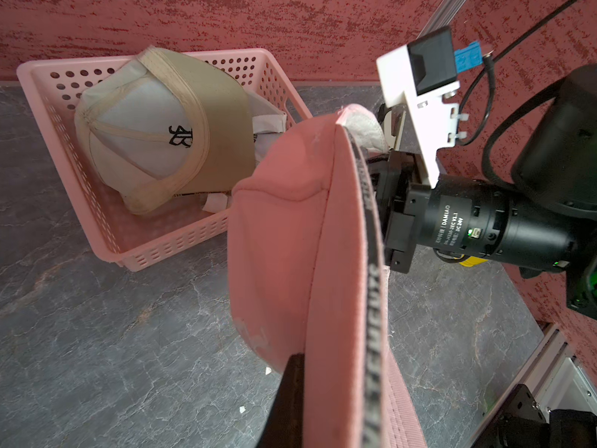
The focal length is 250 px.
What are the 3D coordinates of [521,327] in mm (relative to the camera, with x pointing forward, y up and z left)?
(532, -215, -496)

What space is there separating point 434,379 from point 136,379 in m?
0.438

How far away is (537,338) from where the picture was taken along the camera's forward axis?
1.760 feet

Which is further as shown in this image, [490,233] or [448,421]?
[448,421]

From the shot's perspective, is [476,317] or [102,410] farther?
[476,317]

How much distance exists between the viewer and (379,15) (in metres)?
0.551

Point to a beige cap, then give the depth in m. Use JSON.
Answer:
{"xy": [189, 127], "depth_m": 0.400}

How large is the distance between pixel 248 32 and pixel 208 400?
55.4 cm

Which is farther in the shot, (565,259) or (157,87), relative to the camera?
(157,87)

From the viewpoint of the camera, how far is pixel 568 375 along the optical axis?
522 mm

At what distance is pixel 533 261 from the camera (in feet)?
0.560

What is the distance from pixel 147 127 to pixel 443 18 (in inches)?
28.00

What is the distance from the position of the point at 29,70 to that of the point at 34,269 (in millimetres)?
213

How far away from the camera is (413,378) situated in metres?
0.404

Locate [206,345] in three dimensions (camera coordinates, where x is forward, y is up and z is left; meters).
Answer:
(0.328, -0.145, 0.116)

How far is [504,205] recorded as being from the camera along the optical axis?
0.556 ft

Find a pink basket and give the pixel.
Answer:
(173, 248)

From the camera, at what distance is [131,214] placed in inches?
13.97

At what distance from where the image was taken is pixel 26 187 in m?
0.331
